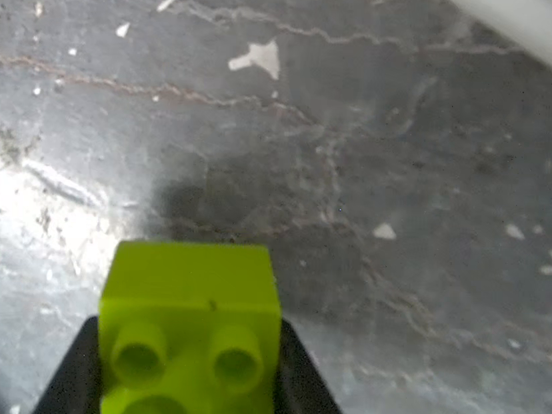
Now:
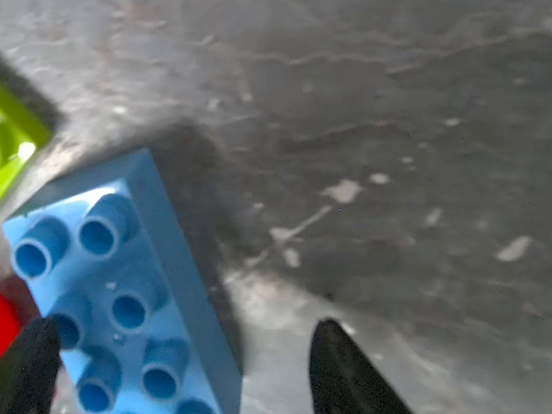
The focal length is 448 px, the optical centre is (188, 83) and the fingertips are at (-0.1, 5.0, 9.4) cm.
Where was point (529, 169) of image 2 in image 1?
[321, 336]
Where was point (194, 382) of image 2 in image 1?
out of view
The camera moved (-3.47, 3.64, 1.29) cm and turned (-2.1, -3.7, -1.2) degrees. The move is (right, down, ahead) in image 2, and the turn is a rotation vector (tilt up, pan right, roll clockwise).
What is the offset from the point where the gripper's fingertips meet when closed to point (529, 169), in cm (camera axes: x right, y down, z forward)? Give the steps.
Same point in image 1: (321, 336)
Lens distortion: small
Corrected for the turn = (321, 336) rotated by (2.1, 3.7, 1.2) degrees = (345, 323)
Parallax in x = 345 - 529 = -184 px
Pixels from centre = 345 - 188 = 157 px
Depth = (focal length * move right - pixels from centre * move ahead) / parallax = (448 * (-3.47) - 157 * 1.29) / (-184) = (-1554.56 - 202.53) / (-184) = -1757.09 / (-184) = 9.5 cm
Right of the camera = (x - centre x) * depth / focal length = (529 - 188) * 9.5 / 448 = 7.2 cm
Down from the camera = (y - centre y) * depth / focal length = (169 - 83) * 9.5 / 448 = 1.8 cm
Offset = (right, down, depth) - fingertips = (7.2, 1.8, 9.5) - (-0.1, 5.0, 9.4) = (7.3, -3.2, 0.1) cm
Is that point where the fingertips would close? no
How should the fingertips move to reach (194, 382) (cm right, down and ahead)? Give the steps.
Same point in image 1: out of view, so can't triangulate
Depth: about 9.8 cm
Right of the camera: about 0.1 cm
Down from the camera: about 6.1 cm
Offset = (right, down, depth) - fingertips = (0.1, 6.1, 9.8) - (-0.1, 5.0, 9.4) = (0.2, 1.1, 0.4) cm
Is that point where the fingertips would close? maybe
